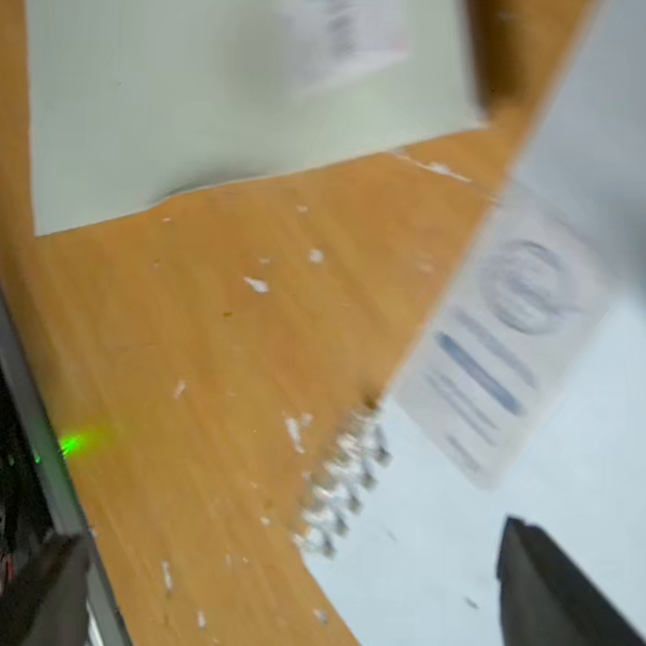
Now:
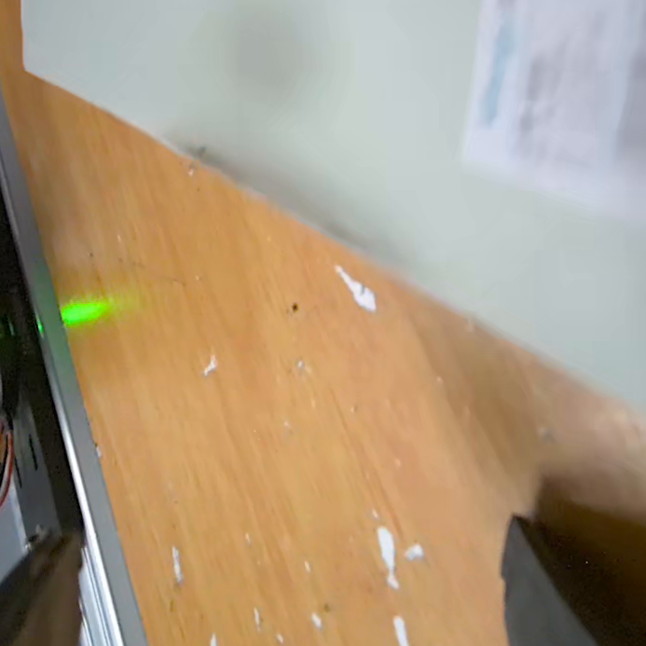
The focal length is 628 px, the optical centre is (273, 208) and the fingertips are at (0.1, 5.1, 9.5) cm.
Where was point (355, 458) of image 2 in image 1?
[271, 387]
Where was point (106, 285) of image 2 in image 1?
[97, 382]
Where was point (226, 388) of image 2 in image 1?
[192, 396]
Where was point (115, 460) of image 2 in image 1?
[110, 528]
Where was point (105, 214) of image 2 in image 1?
[95, 327]
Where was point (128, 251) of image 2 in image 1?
[114, 343]
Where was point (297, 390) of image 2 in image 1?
[235, 366]
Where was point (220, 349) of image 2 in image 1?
[185, 372]
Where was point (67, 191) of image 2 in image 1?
[63, 327]
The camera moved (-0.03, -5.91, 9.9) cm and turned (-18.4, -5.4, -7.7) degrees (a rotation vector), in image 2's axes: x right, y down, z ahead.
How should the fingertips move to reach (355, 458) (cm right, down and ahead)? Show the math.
Match in image 1: (271, 387)
Lens distortion: small
With the camera's turn undone = (271, 387) rotated by (18.4, 5.4, 7.7) degrees = (320, 183)
Shift in y = 183 - 458 = -275 px
Pixels from centre = 183 - 208 = -25 px
Depth = (focal length * move down - pixels from centre * move ahead) / shift = (628 * (-5.91) - (-25) * 9.9) / (-275) = (-3711.48 - (-247.5)) / (-275) = -3463.98 / (-275) = 12.6 cm
Right of the camera: about 1.7 cm
Down from the camera: about 4.7 cm
From the fingertips = (right, down, depth) - fingertips = (1.7, 4.7, 12.6) - (0.1, 5.1, 9.5) = (1.6, -0.4, 3.1) cm
Between the fingers? no
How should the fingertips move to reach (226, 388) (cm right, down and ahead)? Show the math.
Match in image 1: (192, 396)
Lens distortion: small
With the camera's turn undone = (192, 396) rotated by (18.4, 5.4, 7.7) degrees = (244, 181)
Shift in y = 181 - 388 = -207 px
Pixels from centre = 181 - 208 = -27 px
Depth = (focal length * move down - pixels from centre * move ahead) / shift = (628 * (-5.91) - (-27) * 9.9) / (-207) = (-3711.48 - (-267.3)) / (-207) = -3444.18 / (-207) = 16.6 cm
Right of the camera: about -1.2 cm
Down from the camera: about 4.4 cm
From the fingertips = (right, down, depth) - fingertips = (-1.2, 4.4, 16.6) - (0.1, 5.1, 9.5) = (-1.3, -0.7, 7.1) cm
Between the fingers? no
